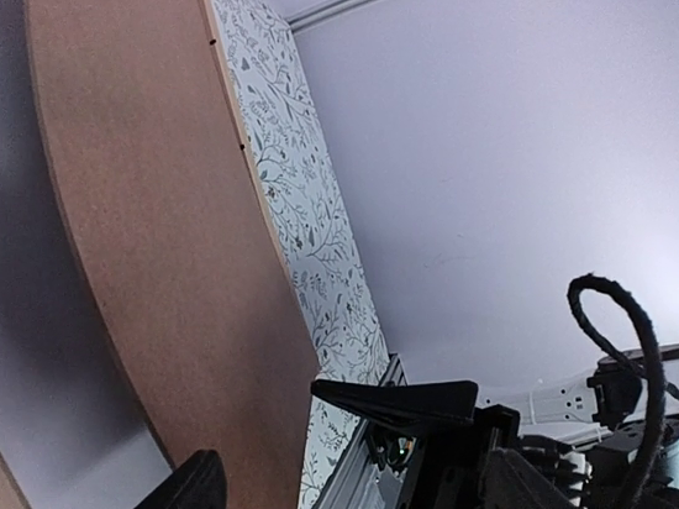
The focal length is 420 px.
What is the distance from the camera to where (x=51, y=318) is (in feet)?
0.59

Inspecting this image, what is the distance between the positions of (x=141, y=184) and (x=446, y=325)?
743mm

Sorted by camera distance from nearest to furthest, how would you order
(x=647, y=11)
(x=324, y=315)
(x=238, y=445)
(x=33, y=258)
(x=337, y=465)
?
(x=238, y=445) < (x=33, y=258) < (x=337, y=465) < (x=324, y=315) < (x=647, y=11)

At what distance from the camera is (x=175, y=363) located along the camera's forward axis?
0.409 ft

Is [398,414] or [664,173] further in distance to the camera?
[664,173]

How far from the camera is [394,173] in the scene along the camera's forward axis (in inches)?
31.64

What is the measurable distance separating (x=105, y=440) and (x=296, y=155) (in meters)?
0.50

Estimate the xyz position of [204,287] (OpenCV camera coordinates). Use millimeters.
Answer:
(-59, 14, 176)

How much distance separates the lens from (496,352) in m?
0.79

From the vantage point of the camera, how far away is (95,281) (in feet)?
0.33

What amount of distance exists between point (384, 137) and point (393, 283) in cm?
28.8

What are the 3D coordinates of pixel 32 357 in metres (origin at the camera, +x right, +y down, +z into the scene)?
(-0.150, 0.049, 0.163)

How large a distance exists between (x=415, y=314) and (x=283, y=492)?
0.68 meters

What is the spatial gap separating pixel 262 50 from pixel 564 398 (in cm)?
65.4

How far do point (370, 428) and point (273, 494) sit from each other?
43.6 centimetres

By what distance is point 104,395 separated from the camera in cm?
19.6

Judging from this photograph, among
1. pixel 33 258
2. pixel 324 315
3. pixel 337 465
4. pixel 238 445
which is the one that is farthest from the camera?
pixel 324 315

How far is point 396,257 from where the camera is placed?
2.686 ft

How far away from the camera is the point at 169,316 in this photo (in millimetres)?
134

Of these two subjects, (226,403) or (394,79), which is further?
(394,79)

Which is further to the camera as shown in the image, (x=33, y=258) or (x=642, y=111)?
(x=642, y=111)

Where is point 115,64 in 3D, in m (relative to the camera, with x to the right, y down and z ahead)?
(-0.091, -0.077, 0.143)

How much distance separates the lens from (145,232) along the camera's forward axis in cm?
13.6
